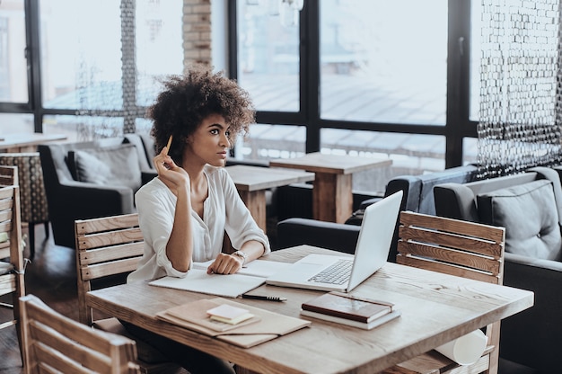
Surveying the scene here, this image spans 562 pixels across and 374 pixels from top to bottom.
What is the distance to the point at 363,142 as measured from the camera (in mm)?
6113

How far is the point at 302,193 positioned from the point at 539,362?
9.16 feet

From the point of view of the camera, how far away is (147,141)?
6.23 meters

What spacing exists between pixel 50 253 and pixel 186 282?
386 centimetres

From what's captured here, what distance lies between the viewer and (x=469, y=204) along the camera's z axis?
3684mm

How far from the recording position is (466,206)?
366cm

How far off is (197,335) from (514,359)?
197cm

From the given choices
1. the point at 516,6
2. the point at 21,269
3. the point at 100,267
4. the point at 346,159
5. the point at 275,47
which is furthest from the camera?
the point at 275,47

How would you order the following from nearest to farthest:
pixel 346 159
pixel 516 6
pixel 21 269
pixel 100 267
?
1. pixel 100 267
2. pixel 21 269
3. pixel 516 6
4. pixel 346 159

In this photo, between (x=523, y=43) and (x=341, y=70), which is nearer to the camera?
(x=523, y=43)

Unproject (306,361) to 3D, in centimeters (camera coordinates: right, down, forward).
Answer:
(5, 37, 171)

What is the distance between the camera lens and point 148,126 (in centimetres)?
698

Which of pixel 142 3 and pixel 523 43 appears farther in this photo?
pixel 142 3

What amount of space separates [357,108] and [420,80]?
59 centimetres

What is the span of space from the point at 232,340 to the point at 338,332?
259 mm

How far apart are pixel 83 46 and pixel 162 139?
15.4 feet

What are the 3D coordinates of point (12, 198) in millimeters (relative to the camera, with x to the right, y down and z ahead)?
(-1141, 48, 3445)

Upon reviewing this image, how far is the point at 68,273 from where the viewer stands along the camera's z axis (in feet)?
17.6

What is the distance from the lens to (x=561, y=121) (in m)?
4.75

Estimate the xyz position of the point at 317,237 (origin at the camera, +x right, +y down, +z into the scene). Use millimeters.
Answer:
(181, 252, 4039)

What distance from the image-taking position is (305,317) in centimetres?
203

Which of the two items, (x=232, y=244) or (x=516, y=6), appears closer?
(x=232, y=244)

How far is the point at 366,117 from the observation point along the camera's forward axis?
20.0 ft
